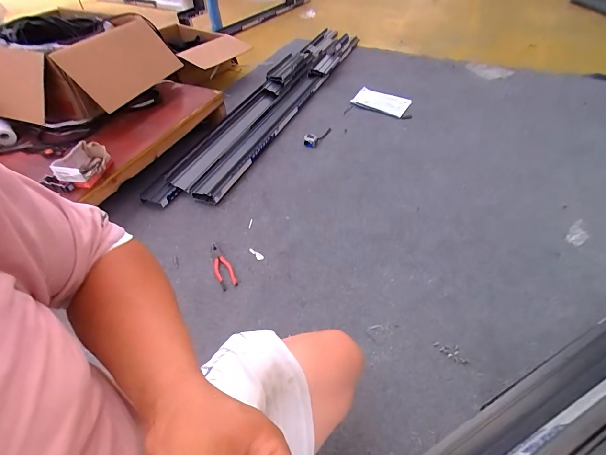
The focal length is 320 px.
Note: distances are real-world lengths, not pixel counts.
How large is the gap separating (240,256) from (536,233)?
104.0cm

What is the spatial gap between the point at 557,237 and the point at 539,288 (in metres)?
0.25

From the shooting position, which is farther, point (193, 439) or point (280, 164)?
point (280, 164)

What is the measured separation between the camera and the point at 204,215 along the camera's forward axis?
1.21 m

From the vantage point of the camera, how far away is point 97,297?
301mm

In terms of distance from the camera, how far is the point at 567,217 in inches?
45.57

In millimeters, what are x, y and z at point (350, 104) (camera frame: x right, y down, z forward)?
(271, -708, 1826)

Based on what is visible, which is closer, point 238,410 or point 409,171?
point 238,410

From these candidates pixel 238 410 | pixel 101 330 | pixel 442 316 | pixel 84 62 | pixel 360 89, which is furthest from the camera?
pixel 360 89

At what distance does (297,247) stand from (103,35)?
1231 mm

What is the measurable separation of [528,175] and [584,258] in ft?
1.58

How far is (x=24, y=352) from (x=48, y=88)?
132.7 centimetres

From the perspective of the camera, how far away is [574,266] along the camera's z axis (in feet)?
3.31

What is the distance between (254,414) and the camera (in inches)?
8.89

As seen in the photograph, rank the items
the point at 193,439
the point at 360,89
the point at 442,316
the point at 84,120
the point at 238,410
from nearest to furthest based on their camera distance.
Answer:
the point at 193,439
the point at 238,410
the point at 442,316
the point at 84,120
the point at 360,89

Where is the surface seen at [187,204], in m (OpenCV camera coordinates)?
(-0.448, -0.088, 1.233)

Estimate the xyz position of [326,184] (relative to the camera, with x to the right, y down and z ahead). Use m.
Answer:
(0.096, -0.180, 1.319)

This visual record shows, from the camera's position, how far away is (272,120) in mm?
1603

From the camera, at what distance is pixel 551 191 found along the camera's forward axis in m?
1.29

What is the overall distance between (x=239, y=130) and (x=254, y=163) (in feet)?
1.16

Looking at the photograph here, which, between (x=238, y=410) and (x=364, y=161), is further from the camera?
(x=364, y=161)

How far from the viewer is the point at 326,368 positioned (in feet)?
1.84

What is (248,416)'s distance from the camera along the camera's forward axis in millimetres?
222
